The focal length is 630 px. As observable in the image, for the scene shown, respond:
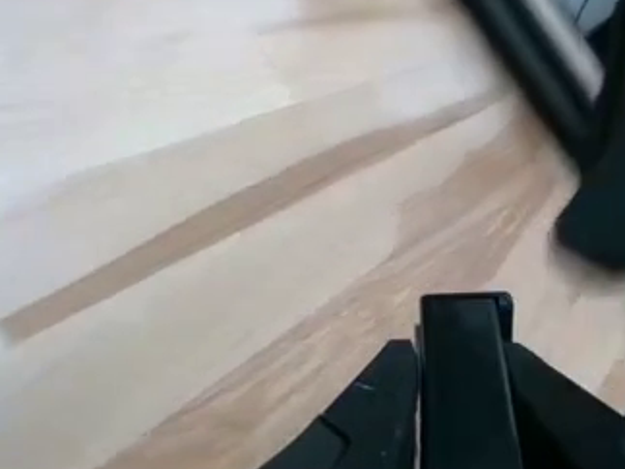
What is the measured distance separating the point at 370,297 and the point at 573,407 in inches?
8.09

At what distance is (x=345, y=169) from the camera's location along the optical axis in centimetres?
30.9

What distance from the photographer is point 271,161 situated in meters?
0.28

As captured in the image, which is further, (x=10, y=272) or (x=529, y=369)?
(x=10, y=272)

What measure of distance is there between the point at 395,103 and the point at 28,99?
0.19m

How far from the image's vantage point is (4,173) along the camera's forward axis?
218 millimetres

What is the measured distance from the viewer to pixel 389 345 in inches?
4.04

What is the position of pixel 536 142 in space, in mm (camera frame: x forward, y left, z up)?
(435, -161, 66)

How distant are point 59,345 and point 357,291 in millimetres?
123

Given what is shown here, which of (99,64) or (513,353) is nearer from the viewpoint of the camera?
(513,353)

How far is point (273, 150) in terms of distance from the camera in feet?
0.94

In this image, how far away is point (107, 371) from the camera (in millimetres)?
205

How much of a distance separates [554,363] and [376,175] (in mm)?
143

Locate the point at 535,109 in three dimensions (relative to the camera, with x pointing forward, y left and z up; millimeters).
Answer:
(454, -166, 93)

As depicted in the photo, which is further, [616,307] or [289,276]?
[616,307]

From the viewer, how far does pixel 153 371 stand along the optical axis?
0.696 ft

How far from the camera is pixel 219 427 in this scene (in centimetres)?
21.5

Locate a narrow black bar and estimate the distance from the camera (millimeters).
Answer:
(467,345), 95 millimeters
